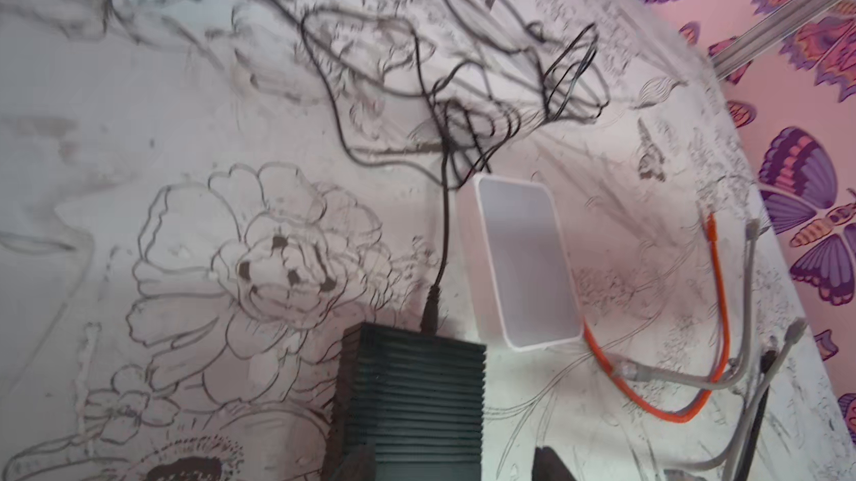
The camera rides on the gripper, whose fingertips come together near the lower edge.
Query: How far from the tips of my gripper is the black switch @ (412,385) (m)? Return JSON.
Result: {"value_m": 0.057}
